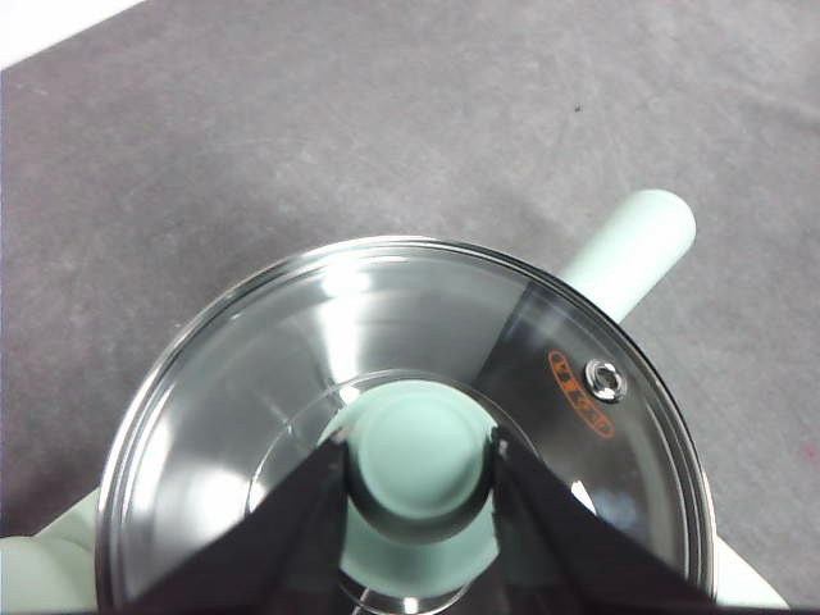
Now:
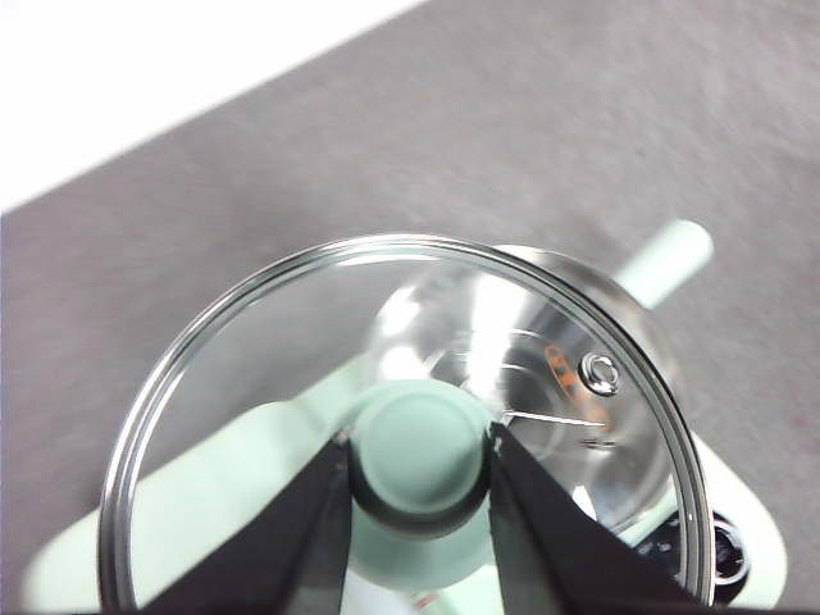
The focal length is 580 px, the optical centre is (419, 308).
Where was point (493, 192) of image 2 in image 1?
[391, 168]
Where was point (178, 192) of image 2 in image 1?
out of view
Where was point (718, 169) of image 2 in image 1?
[674, 124]
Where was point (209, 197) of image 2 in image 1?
out of view
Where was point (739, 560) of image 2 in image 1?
out of view
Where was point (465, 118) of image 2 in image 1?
[350, 72]
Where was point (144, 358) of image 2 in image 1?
out of view
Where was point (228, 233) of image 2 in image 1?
[12, 247]
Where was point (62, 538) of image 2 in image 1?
out of view
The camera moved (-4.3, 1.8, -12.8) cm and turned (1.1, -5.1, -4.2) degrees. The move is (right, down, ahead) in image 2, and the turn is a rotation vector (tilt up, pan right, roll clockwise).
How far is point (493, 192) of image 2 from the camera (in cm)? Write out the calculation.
Same point in image 1: (391, 168)
Lens distortion: small
With the camera's turn undone = (391, 168) rotated by (-1.1, 5.1, 4.2) degrees = (453, 180)
Disparity in x = 453 - 493 = -40 px
Pixels from centre = 453 - 419 = 34 px
Depth = (focal length * move right - pixels from centre * move ahead) / disparity = (580 * (-4.3) - 34 * (-12.8)) / (-40) = (-2494 - (-435.2)) / (-40) = -2058.8 / (-40) = 51.5 cm
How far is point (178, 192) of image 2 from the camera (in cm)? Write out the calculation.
Same point in image 1: out of view, so can't triangulate
Depth ~ 50.7 cm
